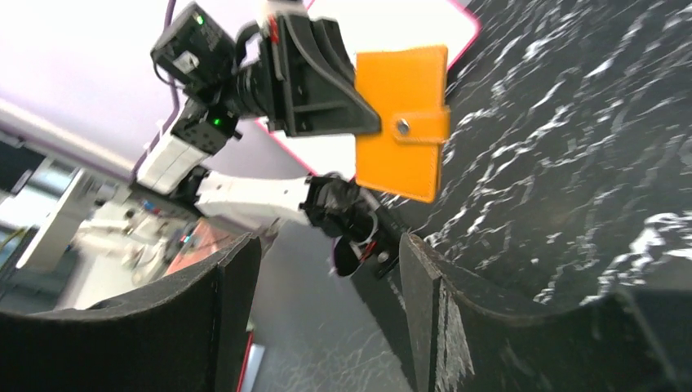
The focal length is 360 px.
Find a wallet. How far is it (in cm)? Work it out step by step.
Pixel: (400, 77)
Edges: (402, 52), (403, 196)
Size in pixels = sqrt((403 - 402)^2 + (196 - 52)^2) = 144 px
Actual size: about 10.0 cm
Depth = focal length * actual size / size in pixels = 360 * 10.0 / 144 = 25.0 cm
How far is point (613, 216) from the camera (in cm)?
37.6
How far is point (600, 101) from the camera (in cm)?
44.4
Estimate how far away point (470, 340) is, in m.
0.070
